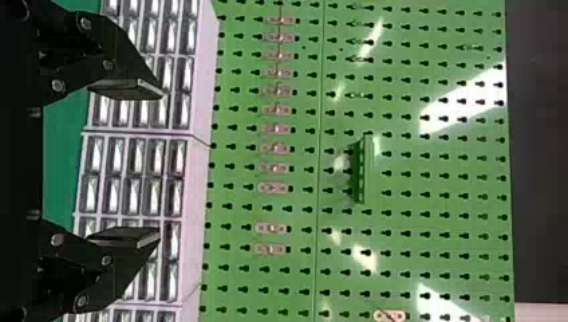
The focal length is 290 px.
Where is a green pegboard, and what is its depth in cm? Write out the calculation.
Position in the image: (395, 208)
Opposite edges: (212, 161), (508, 161)
Size in the image = 508 - 212 = 296 px
True size ≈ 77.0 cm
Distance = focal length × true size / size in the image = 290 × 77.0 / 296 = 75.4 cm
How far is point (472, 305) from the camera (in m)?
0.711
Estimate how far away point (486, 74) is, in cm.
76.9
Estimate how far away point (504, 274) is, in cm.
71.7
